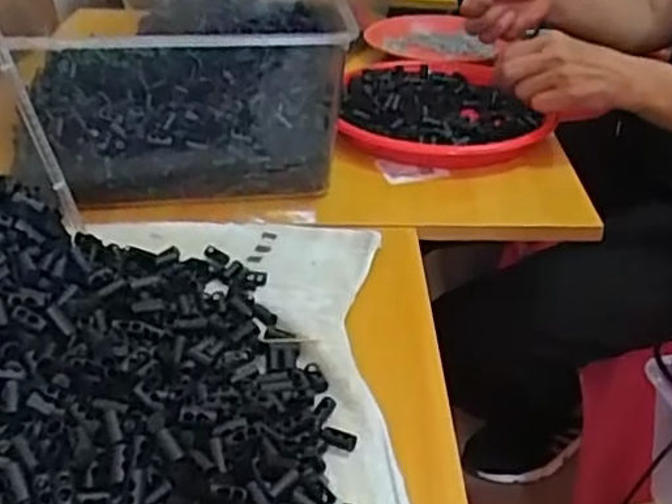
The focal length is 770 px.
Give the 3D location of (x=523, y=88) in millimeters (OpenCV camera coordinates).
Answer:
(173, -151, 692)

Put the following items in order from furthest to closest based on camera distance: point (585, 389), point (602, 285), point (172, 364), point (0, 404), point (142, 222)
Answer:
point (585, 389), point (602, 285), point (142, 222), point (172, 364), point (0, 404)

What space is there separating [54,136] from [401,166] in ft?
0.934

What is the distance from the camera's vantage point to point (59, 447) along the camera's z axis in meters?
0.372

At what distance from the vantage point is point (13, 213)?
18.71 inches

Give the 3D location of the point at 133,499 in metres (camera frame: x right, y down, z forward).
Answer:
(-0.088, 0.108, 0.357)

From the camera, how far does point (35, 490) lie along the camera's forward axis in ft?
1.183

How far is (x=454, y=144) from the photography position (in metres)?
0.677

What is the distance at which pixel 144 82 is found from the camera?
786mm

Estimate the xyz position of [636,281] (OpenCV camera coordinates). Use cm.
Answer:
(29.7, 3.0, 73.8)

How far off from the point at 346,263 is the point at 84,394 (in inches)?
8.82

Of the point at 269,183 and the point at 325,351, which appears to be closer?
the point at 325,351

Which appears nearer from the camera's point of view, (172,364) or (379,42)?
(172,364)

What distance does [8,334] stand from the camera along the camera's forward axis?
1.368ft

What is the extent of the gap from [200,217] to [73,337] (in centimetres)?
20.3

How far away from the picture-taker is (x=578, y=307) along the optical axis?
0.735m

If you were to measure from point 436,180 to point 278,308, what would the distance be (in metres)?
0.237

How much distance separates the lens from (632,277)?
73.8 cm

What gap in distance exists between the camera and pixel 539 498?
1029 mm

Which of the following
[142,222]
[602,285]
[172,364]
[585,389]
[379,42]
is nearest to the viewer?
[172,364]

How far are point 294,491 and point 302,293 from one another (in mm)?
176

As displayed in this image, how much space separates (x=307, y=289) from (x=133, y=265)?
0.114m

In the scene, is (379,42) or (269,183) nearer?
(269,183)
